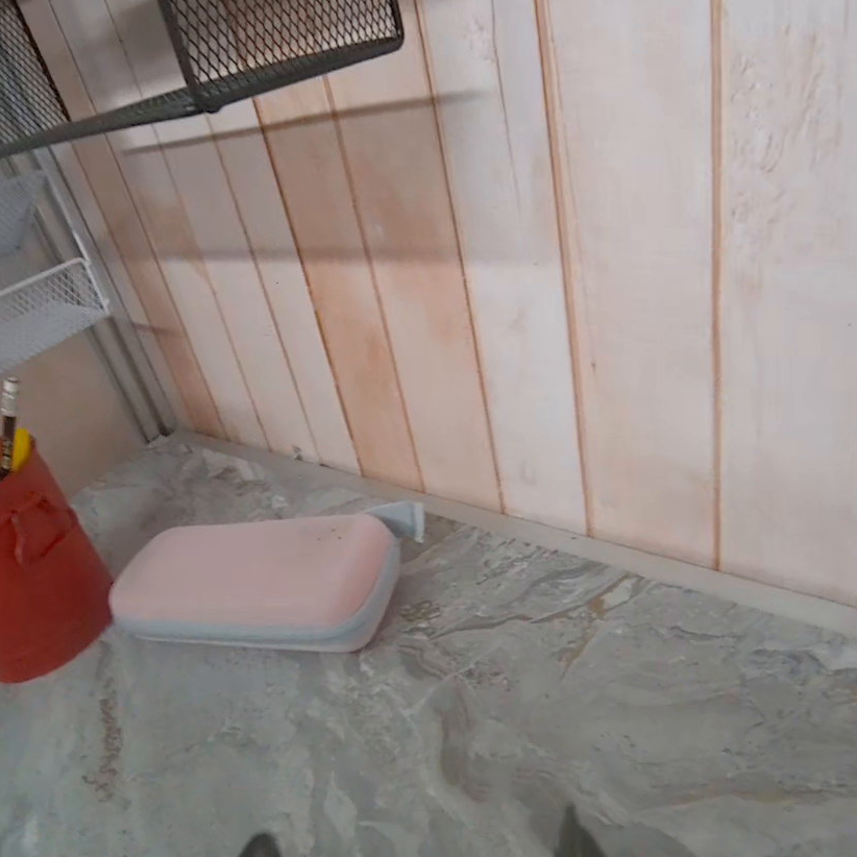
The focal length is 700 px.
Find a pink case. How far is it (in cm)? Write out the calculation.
Location: (266, 583)
Endpoints: (254, 522), (254, 645)
Size in pixels = 645 − 522 = 123 px
True size ≈ 7.3 cm
Distance = focal length × true size / size in pixels = 700 × 7.3 / 123 = 41.5 cm
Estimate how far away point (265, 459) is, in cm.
59.1
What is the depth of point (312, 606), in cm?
36.5
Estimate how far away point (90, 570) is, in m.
0.445
